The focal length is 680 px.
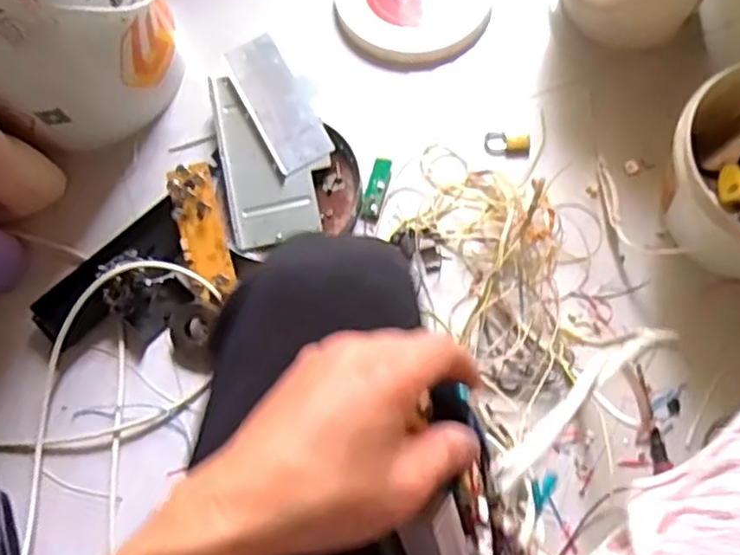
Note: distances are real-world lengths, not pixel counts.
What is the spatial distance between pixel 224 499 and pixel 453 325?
1.840ft

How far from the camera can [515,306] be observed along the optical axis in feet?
2.602

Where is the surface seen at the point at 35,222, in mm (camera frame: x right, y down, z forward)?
(-422, -72, 919)

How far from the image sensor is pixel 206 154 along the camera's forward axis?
89.8 cm

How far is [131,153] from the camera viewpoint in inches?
36.55

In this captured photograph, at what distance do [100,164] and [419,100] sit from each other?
1.390 ft

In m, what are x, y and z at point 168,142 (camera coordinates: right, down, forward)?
(-0.267, -0.183, 0.943)

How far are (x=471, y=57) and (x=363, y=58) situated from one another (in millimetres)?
150

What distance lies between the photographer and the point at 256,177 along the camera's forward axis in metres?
0.874

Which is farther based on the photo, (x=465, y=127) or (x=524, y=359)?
(x=465, y=127)

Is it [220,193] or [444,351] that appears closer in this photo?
[444,351]

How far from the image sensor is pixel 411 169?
2.866ft

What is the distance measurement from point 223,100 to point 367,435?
71.0 cm

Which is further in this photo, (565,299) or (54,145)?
(54,145)

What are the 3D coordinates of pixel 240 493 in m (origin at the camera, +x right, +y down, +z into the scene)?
(-0.050, 0.085, 0.278)

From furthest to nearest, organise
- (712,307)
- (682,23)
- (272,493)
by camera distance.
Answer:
1. (682,23)
2. (712,307)
3. (272,493)

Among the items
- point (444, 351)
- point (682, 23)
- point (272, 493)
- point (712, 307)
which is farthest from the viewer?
point (682, 23)

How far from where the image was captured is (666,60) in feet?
3.012

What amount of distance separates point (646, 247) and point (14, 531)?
2.569ft

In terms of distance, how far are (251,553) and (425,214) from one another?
24.47 inches

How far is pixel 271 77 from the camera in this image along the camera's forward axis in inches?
35.52

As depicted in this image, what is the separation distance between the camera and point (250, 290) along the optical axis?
1.447 feet

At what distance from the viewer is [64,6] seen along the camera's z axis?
0.729m
